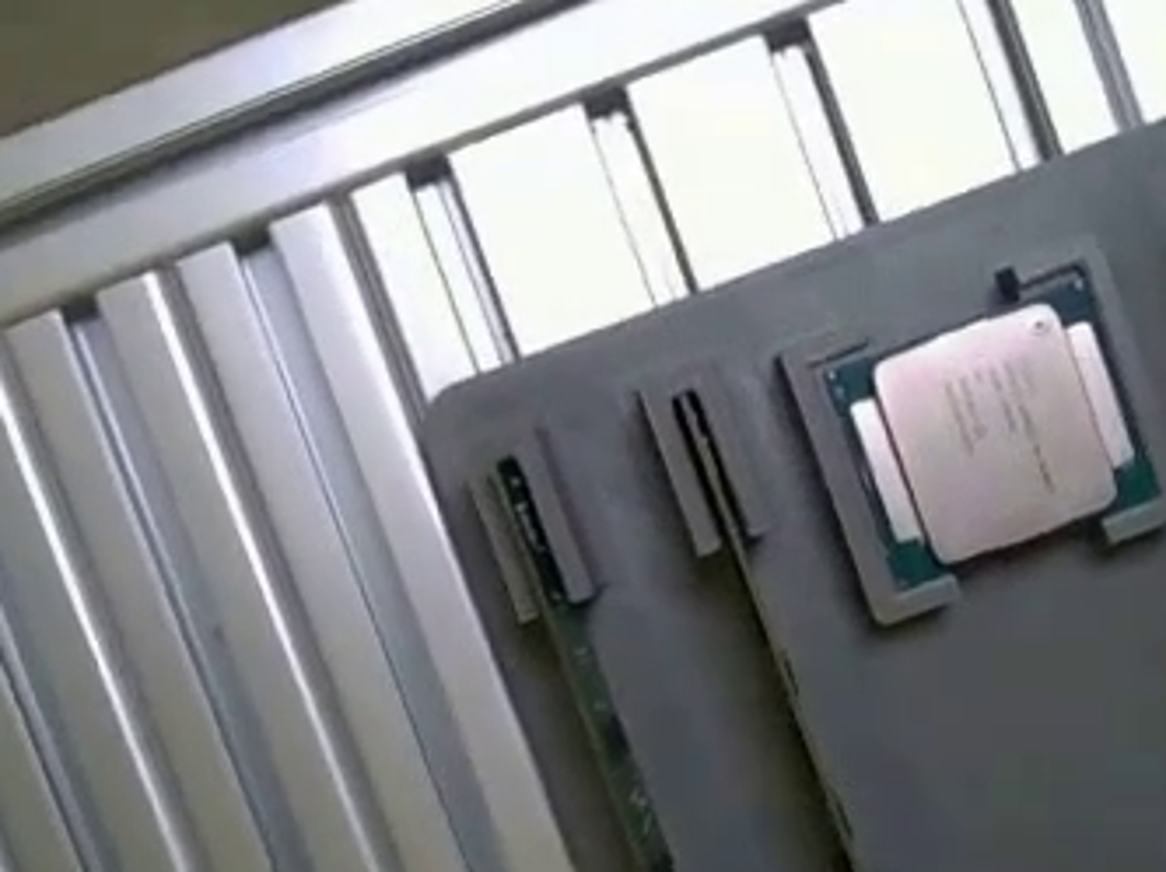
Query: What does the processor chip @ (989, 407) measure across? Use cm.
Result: About 3.9 cm.
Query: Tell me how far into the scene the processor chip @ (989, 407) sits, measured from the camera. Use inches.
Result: 10.4 in.
